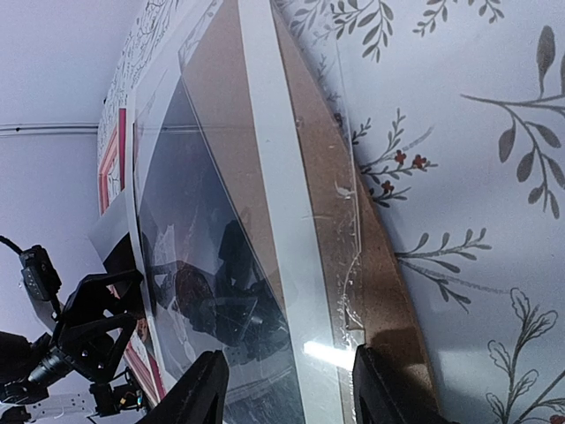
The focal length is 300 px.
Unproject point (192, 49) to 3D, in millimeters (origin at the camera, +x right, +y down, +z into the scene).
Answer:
(-67, -118, 194)

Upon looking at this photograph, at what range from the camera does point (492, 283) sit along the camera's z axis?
65mm

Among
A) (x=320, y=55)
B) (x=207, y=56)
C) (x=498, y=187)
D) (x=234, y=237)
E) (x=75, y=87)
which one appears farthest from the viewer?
(x=75, y=87)

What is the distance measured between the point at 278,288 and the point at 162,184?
0.164 metres

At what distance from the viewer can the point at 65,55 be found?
17.43 inches

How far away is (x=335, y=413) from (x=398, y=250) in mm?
77

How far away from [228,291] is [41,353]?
0.935ft

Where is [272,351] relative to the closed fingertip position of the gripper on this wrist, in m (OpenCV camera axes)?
(-0.007, 0.015, 0.041)

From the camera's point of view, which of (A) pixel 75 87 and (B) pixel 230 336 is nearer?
(B) pixel 230 336

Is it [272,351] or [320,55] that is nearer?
[320,55]

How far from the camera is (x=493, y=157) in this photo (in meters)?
0.064

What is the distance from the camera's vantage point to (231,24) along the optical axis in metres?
0.151

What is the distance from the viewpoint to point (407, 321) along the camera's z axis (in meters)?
0.083

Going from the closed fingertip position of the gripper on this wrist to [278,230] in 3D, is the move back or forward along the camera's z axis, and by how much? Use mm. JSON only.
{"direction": "forward", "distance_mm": 32}

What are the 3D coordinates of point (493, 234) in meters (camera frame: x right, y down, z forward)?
(0.054, 0.006, 0.065)

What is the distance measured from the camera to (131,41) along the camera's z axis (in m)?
0.386

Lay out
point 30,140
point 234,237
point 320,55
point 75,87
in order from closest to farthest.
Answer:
point 320,55
point 234,237
point 75,87
point 30,140

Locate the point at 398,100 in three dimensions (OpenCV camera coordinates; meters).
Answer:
(0.035, -0.034, 0.083)

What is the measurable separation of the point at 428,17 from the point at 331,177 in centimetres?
6.3

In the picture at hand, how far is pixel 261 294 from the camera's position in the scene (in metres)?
0.138

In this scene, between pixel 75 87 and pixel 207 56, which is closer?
pixel 207 56

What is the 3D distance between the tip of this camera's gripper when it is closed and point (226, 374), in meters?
0.025

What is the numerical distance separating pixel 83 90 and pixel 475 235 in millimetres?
824

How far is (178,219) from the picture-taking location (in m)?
0.215

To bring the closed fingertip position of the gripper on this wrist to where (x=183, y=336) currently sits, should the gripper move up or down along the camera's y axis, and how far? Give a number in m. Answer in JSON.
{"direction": "down", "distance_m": 0.057}

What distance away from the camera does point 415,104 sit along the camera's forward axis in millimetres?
79

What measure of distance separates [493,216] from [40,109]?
3.161ft
